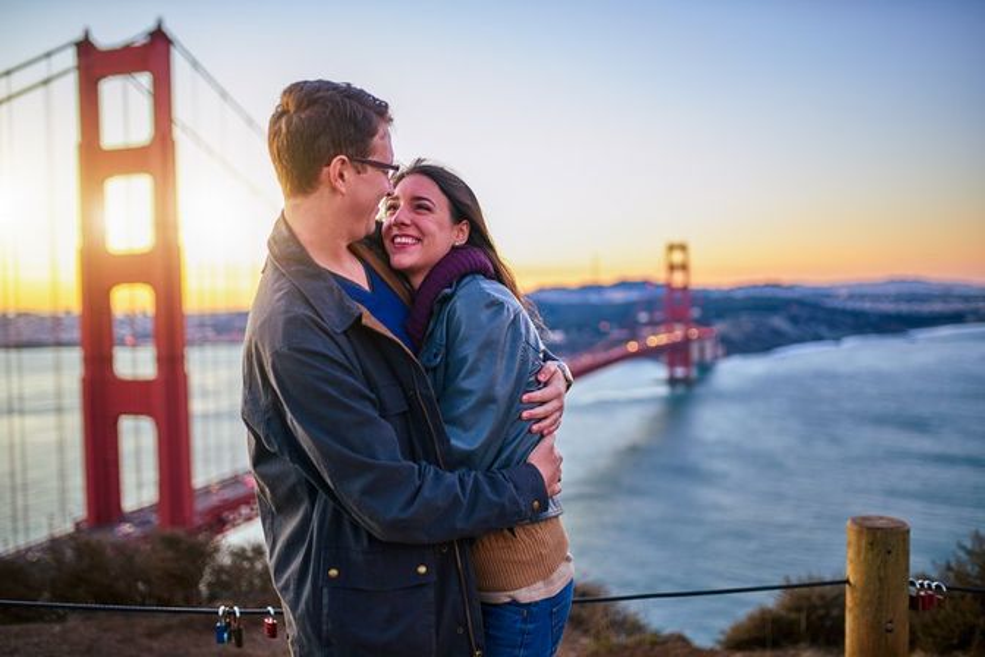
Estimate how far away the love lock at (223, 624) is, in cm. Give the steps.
Endpoints: (222, 605), (222, 644)
Actual size ≈ 8.2 cm
Size in pixels = 644 − 605 = 39 px
Focal length ≈ 840 px
Depth = focal length × actual size ÷ size in pixels = 840 × 8.2 ÷ 39 = 176.6 cm
